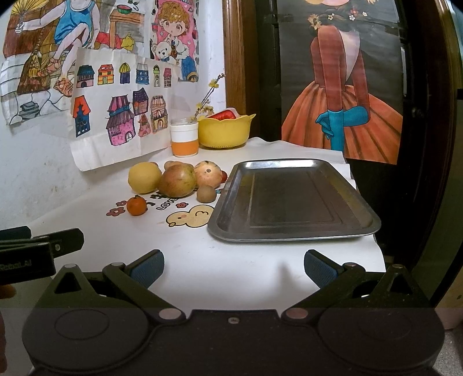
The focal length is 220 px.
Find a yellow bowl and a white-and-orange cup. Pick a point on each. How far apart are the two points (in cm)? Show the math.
Yellow bowl: pixel (216, 133), depth ≈ 61.8 cm
White-and-orange cup: pixel (184, 131), depth ≈ 56.3 cm
Offset in the image plane ≈ 8.5 cm
Depth offset = 61.8 − 56.3 = 5.5 cm
Total distance = √(offset in the image plane² + depth offset²) = √(8.5² + 5.5²) = 10.1 cm
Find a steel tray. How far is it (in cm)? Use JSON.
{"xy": [274, 200], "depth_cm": 32.0}
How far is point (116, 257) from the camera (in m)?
0.205
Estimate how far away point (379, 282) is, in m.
0.063
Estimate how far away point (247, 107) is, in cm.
77.0
